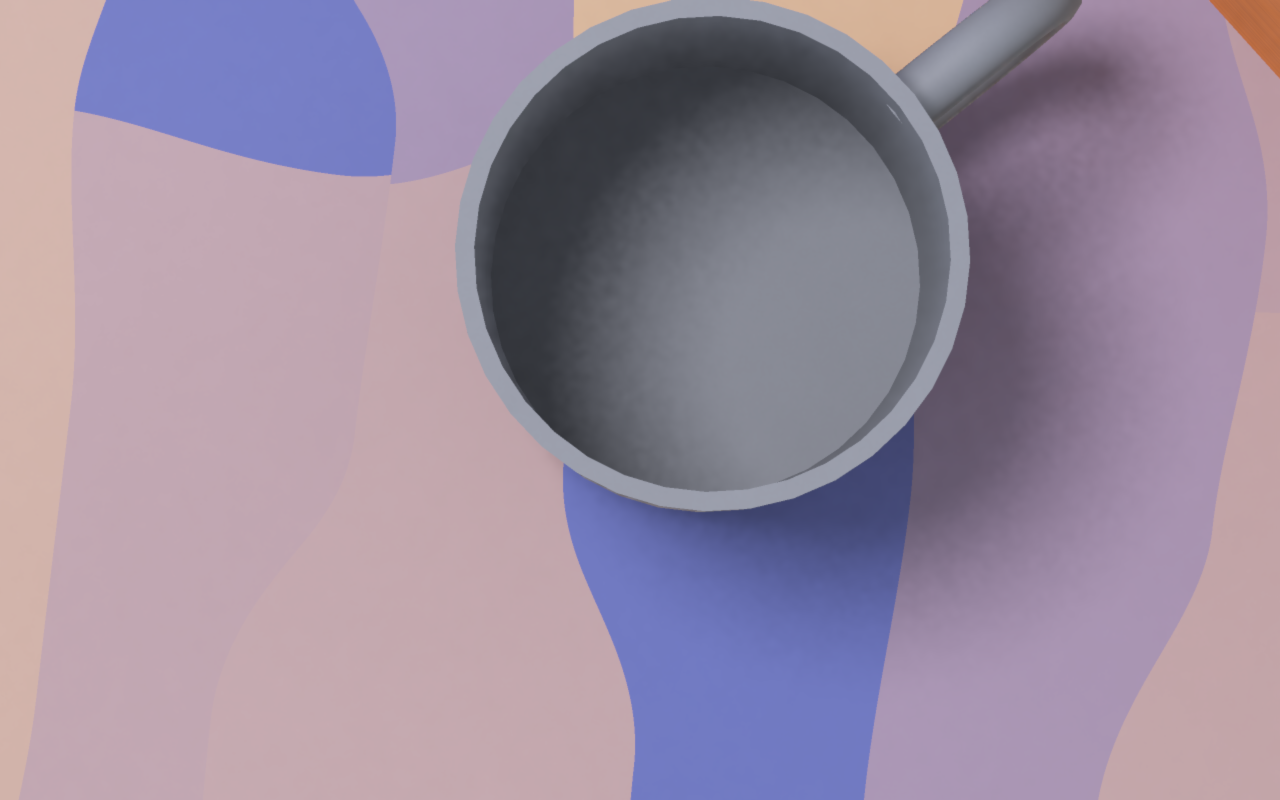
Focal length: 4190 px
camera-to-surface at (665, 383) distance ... 73 cm
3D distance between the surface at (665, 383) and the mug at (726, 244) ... 3 cm
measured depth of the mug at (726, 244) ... 73 cm
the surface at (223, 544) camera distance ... 73 cm
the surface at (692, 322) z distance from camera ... 73 cm
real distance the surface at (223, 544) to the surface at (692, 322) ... 9 cm
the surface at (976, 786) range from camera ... 73 cm
